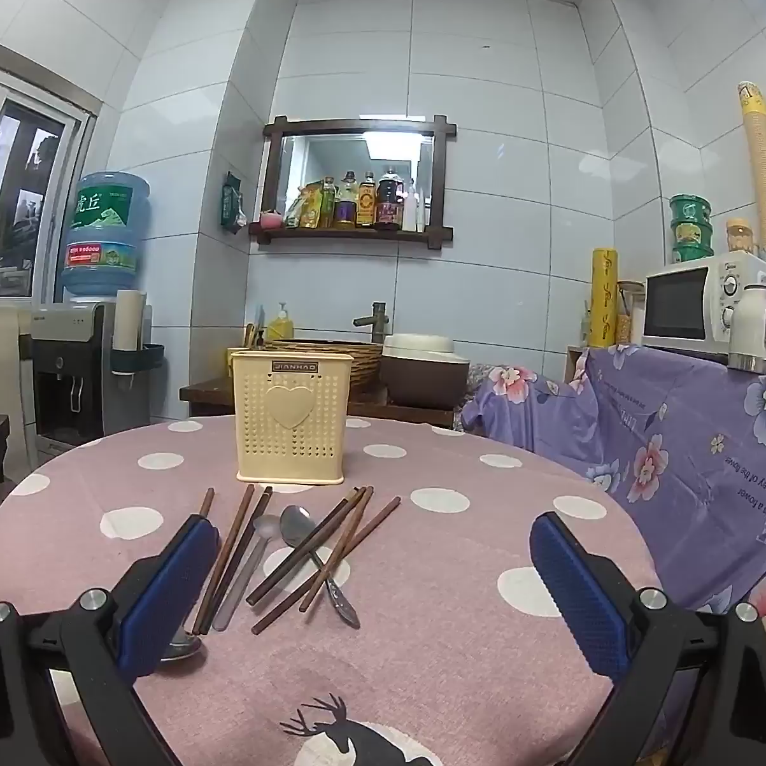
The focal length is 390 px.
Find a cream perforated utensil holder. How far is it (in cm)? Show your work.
Position in the image: (288, 397)
Edge pixels: (236, 416), (344, 419)
Span in pixels = √((344 − 236)² + (419 − 416)²) = 108 px
True span ≈ 12.8 cm
Distance from the camera = focal length × true span / span in pixels = 390 × 12.8 / 108 = 46.2 cm
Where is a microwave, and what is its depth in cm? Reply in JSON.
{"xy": [691, 298], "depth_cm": 72.2}
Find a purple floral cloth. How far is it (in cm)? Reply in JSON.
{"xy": [634, 416], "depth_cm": 83.7}
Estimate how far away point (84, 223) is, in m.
0.814
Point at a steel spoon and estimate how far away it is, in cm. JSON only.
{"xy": [295, 523], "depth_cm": 33.6}
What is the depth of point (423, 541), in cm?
34.5
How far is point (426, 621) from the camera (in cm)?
23.2
